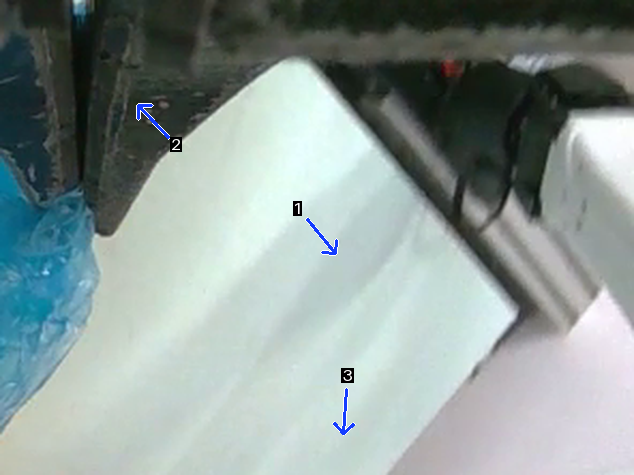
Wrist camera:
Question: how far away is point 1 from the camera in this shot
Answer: Approx. 0.689 m

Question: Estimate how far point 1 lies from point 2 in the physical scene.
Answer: Approx. 0.599 m

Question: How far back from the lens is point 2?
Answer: Approx. 0.091 m

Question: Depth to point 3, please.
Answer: Approx. 0.777 m

